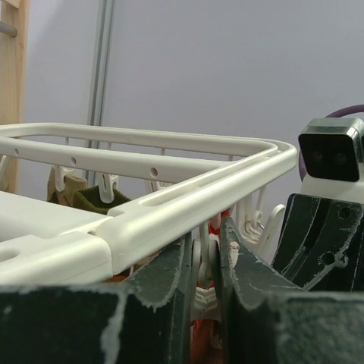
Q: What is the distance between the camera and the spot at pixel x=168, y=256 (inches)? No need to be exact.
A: 4 in
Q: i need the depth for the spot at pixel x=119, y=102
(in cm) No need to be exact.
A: 86 cm
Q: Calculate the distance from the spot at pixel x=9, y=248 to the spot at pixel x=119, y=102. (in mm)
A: 803 mm
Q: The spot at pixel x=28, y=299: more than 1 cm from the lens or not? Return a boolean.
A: True
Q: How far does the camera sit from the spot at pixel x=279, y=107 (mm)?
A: 755 mm
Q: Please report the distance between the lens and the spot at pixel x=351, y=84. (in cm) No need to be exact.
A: 70 cm
